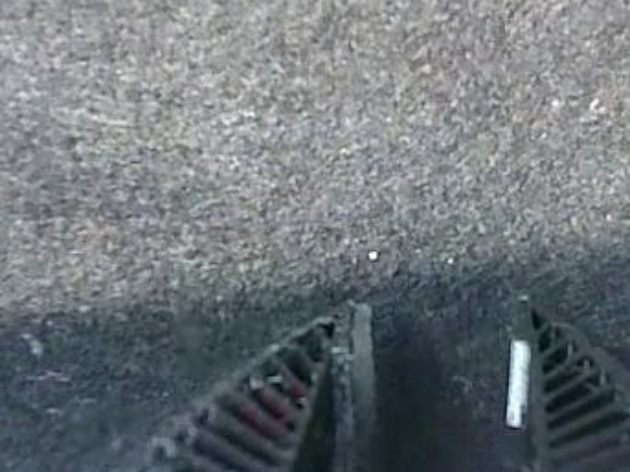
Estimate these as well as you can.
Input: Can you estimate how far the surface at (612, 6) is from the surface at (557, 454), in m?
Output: 0.069
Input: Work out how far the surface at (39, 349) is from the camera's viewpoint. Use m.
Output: 0.147
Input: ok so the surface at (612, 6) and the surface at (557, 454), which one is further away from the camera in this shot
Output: surface at (612, 6)
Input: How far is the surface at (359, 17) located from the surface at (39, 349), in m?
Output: 0.077
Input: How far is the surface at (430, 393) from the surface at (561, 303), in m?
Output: 0.027
